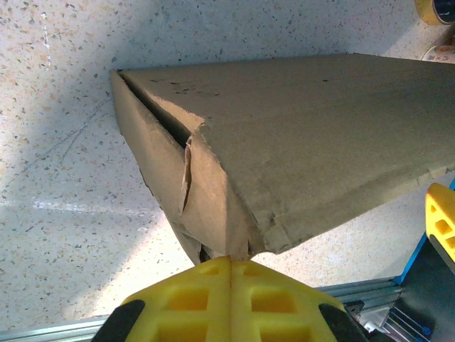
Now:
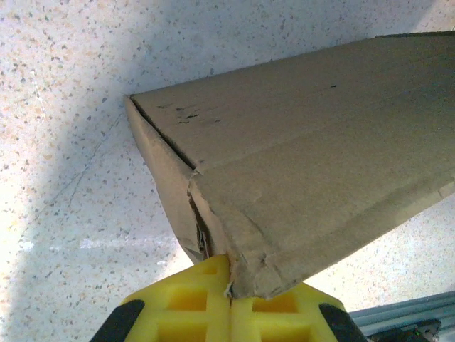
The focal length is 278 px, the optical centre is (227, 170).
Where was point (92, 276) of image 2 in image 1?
[74, 235]
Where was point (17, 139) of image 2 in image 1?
[16, 84]
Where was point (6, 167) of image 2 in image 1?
[0, 112]
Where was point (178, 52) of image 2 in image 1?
[193, 26]
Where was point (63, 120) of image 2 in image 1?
[69, 72]
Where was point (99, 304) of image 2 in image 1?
[76, 263]
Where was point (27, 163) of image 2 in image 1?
[23, 111]
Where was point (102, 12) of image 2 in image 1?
out of view
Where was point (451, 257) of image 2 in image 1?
[382, 250]
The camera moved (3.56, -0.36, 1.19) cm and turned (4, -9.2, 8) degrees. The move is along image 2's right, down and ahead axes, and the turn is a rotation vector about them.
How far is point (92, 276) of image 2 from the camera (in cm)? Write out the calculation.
Match in image 1: (74, 235)
Lens distortion: small
Corrected for the turn = (74, 235) rotated by (-4, 9.2, -8) degrees = (136, 267)
Shift in x = 136 - 92 = 44 px
Pixels from centre = 136 - 227 = -91 px
Depth = (focal length × move right - pixels from centre × move ahead) / shift = (278 × 3.56 - (-91) × 1.19) / 44 = (989.68 - (-108.29)) / 44 = 1097.97 / 44 = 25.0 cm
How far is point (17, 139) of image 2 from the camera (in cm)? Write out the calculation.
Match in image 1: (16, 84)
Lens distortion: small
Corrected for the turn = (16, 84) rotated by (-4, 9.2, -8) degrees = (74, 136)
Shift in x = 74 - 17 = 57 px
Pixels from centre = 74 - 227 = -153 px
Depth = (focal length × move right - pixels from centre × move ahead) / shift = (278 × 3.56 - (-153) × 1.19) / 57 = (989.68 - (-182.07)) / 57 = 1171.75 / 57 = 20.6 cm
